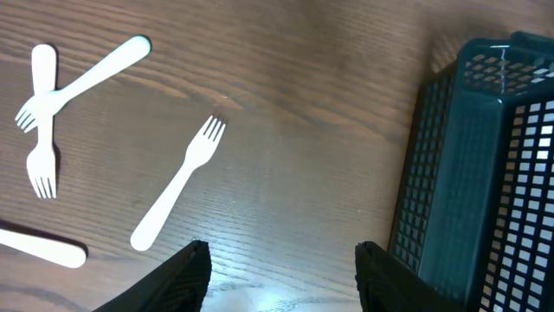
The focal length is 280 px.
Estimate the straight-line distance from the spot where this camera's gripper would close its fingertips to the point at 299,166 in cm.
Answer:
21.7

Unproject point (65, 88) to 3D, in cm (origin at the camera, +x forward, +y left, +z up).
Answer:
(29.0, 22.3, 7.1)

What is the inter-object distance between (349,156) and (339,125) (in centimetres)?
3.6

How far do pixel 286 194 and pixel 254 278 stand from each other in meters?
0.099

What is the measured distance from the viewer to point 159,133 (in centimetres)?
30.1

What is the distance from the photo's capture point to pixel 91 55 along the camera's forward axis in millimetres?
296

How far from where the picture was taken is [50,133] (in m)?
0.290

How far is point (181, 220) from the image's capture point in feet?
0.990

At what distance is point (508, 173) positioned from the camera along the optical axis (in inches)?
11.77

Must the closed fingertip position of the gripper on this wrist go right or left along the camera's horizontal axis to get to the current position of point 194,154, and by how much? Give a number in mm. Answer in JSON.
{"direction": "left", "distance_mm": 89}

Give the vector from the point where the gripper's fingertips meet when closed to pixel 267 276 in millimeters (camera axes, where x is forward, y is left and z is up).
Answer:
(212, 12, -98)

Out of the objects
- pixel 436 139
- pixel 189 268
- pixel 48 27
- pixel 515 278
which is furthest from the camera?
pixel 48 27

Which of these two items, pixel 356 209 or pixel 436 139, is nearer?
pixel 436 139

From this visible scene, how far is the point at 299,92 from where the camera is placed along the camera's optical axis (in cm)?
31.1

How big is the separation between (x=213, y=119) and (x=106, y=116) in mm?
114

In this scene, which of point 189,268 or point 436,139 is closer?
point 189,268

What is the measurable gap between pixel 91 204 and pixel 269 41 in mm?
259

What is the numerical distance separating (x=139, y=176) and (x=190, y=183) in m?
0.054

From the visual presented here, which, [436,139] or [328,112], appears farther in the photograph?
[328,112]

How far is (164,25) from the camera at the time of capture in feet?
0.990

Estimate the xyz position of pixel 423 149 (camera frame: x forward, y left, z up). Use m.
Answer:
(0.278, -0.143, 0.007)

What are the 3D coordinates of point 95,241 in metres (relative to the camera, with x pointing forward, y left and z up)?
(0.296, 0.195, -0.090)

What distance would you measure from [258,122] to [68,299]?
0.901ft

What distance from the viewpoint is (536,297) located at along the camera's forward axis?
9.93 inches

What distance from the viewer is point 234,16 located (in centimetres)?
30.7

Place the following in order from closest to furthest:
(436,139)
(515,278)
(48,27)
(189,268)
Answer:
1. (189,268)
2. (436,139)
3. (515,278)
4. (48,27)

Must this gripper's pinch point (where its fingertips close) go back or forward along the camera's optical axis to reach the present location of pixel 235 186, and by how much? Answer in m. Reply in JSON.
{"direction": "forward", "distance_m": 0.210}
